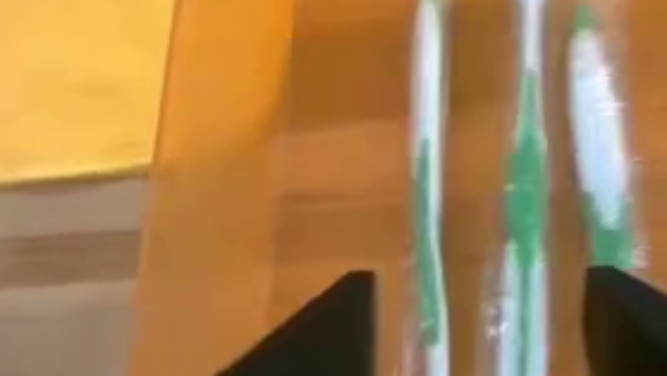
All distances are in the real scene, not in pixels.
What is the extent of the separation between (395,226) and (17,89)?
0.149m

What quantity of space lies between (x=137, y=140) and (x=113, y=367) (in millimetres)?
76

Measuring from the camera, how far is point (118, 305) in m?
0.269

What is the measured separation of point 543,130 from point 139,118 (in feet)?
0.454

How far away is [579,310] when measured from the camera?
221 millimetres

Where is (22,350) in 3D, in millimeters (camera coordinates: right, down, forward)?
(-104, 55, 275)

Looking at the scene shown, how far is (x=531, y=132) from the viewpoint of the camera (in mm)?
230

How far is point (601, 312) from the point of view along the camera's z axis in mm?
93

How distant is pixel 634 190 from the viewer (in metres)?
0.219

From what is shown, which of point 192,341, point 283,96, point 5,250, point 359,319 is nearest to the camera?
point 359,319

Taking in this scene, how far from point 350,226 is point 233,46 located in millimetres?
66

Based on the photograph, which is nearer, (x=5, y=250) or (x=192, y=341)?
(x=192, y=341)

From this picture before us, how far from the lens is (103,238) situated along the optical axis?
27.4cm

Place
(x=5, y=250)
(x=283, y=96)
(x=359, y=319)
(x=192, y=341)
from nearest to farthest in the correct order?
(x=359, y=319)
(x=192, y=341)
(x=283, y=96)
(x=5, y=250)

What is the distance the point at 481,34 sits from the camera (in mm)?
240

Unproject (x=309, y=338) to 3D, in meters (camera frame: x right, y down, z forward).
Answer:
(-0.002, 0.016, 0.082)

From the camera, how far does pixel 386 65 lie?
0.253m

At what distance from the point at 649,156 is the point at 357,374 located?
0.163m

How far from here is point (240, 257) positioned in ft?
0.805

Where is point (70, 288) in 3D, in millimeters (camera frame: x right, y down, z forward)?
(-88, 34, 274)

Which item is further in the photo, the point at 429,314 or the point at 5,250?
the point at 5,250

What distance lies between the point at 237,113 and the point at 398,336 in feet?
0.274

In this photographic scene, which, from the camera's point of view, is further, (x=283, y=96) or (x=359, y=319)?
(x=283, y=96)
